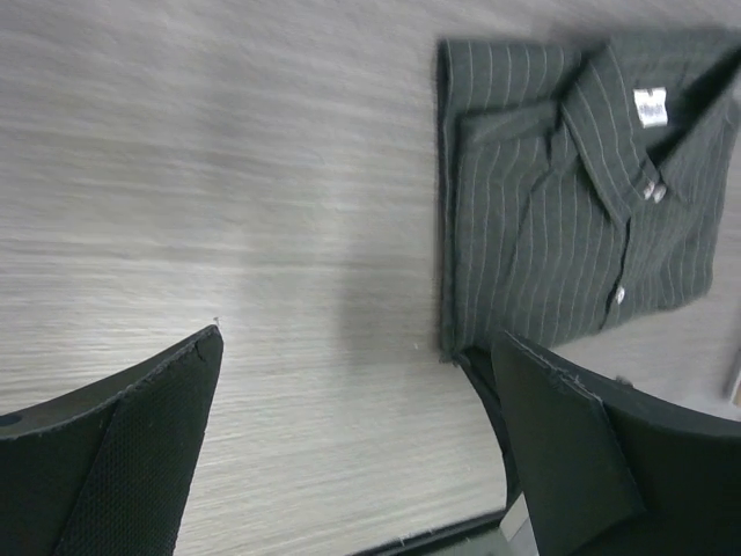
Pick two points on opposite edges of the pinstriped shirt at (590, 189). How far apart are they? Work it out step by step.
True size ~ 20.0 cm
Endpoints: (589, 48), (593, 333)
Size in pixels = sqrt((593 - 589)**2 + (333 - 48)**2) = 285 px
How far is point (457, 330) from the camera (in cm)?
30.2
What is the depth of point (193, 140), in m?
0.205
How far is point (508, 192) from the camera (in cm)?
28.3
